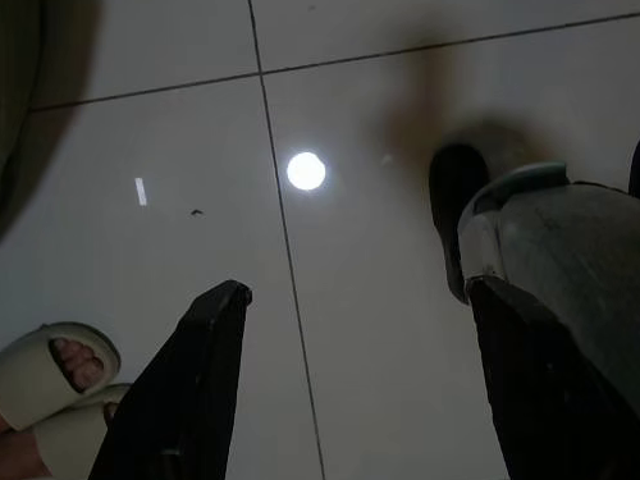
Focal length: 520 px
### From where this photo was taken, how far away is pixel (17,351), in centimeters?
70.6 centimeters

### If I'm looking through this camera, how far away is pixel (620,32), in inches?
22.3 inches

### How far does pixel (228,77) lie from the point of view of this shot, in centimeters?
62.2 centimeters

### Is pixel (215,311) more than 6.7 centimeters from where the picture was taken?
yes

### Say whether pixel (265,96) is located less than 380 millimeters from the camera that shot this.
no

